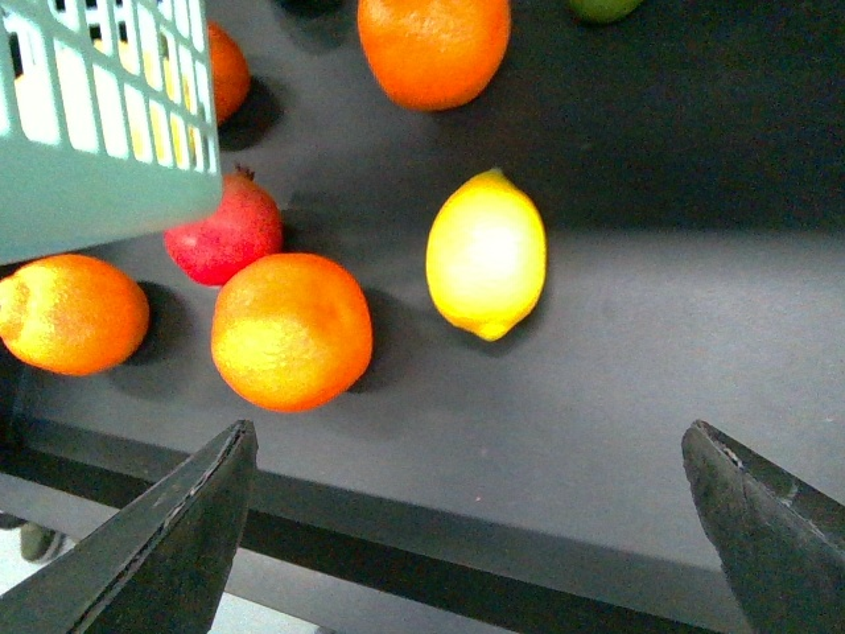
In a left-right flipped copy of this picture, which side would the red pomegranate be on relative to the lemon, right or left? right
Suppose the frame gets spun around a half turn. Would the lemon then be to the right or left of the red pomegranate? left
